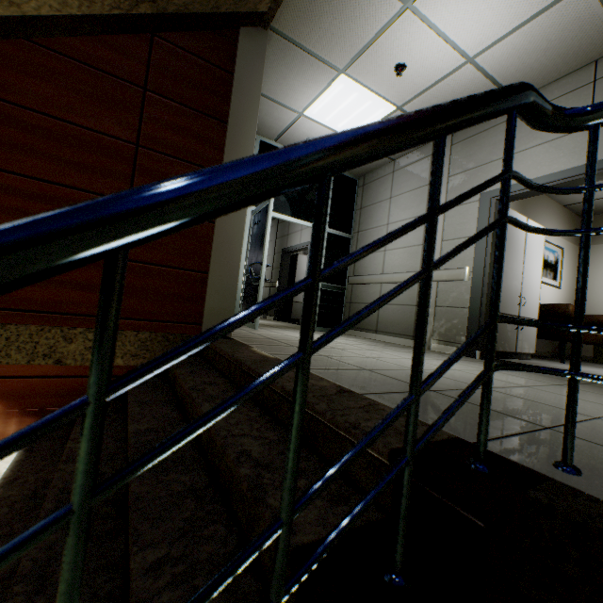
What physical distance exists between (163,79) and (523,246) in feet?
16.4

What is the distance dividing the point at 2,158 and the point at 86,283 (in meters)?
1.02

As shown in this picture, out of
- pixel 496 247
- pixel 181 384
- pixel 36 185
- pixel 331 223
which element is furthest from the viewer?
pixel 331 223

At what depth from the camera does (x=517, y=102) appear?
737 mm

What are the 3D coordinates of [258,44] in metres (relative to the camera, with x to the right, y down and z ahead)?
(-0.44, -2.65, 3.11)

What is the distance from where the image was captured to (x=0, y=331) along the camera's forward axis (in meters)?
2.19

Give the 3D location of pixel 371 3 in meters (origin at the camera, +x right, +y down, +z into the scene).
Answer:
(0.66, -2.80, 2.84)

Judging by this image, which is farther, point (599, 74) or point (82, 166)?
point (599, 74)

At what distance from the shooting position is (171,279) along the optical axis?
109 inches

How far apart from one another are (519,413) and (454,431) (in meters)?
0.57

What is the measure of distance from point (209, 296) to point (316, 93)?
3186mm

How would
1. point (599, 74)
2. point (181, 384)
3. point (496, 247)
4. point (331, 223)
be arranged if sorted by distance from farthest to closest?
point (331, 223)
point (599, 74)
point (181, 384)
point (496, 247)

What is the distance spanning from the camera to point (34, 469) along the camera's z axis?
1.66m

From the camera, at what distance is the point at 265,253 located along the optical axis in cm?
434

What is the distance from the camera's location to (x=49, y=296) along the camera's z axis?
2.35 metres

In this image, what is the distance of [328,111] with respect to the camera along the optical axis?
14.5ft

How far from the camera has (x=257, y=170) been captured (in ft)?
1.32

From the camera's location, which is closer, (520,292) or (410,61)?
(410,61)

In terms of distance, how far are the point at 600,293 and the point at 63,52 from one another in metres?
9.62

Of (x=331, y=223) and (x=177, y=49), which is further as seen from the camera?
(x=331, y=223)

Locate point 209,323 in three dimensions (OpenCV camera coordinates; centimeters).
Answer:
(-89, 22, 294)

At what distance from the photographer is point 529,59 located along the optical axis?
10.6 feet

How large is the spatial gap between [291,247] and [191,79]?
5903 millimetres
